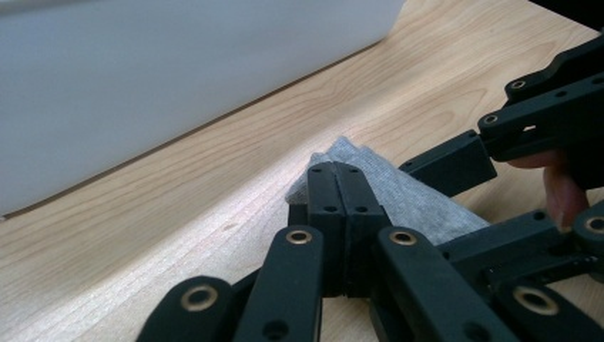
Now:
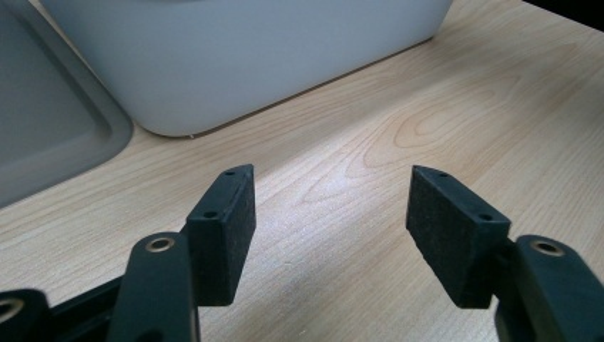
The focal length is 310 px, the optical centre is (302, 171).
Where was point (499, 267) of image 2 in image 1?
on the gripper
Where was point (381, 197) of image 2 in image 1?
hidden
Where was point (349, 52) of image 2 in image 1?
[258, 72]
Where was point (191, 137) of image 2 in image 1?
[3, 218]
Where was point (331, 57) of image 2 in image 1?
[228, 83]
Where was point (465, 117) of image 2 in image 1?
[412, 155]
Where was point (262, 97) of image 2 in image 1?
[120, 149]
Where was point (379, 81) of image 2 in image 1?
[307, 106]
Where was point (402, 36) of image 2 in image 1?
[339, 43]
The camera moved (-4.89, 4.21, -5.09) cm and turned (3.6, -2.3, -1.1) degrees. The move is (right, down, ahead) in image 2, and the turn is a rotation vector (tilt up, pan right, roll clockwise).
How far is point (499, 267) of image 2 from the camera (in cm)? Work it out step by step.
Same point in image 1: it moves with the camera, so can't triangulate
Depth by eye ≈ 6.6 cm
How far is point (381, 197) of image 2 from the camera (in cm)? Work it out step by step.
Same point in image 1: hidden, so can't triangulate
Depth by eye ≈ 16.4 cm
